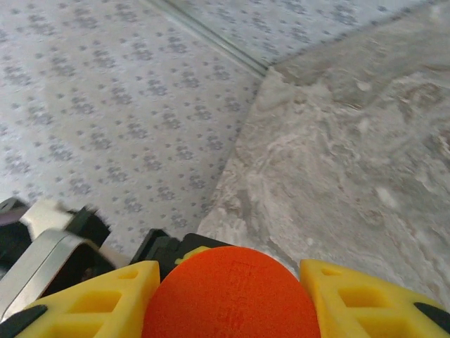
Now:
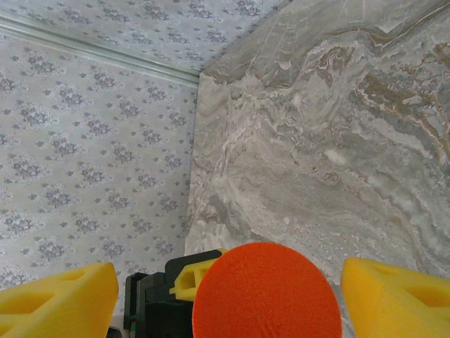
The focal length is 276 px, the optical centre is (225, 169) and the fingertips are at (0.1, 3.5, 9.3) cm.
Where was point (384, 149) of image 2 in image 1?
[446, 209]
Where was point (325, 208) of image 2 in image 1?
[356, 245]
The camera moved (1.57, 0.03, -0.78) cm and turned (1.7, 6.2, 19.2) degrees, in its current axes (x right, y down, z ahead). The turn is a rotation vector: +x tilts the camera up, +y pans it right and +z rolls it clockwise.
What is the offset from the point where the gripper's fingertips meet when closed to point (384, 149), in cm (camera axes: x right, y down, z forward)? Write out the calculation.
In image 1: (446, 209)
Lens distortion: small, but the point shifts too little to triangulate reliably
Depth ≈ 27.6 cm
Right of the camera = (x - centre x) × depth / focal length = (384 - 225) × 27.6 / 276 = 15.9 cm
Down from the camera = (y - centre y) × depth / focal length = (149 - 169) × 27.6 / 276 = -2.0 cm
From the fingertips = (right, down, depth) - fingertips = (15.9, -2.0, 27.6) - (0.1, 3.5, 9.3) = (15.8, -5.5, 18.3) cm
Between the fingers? no
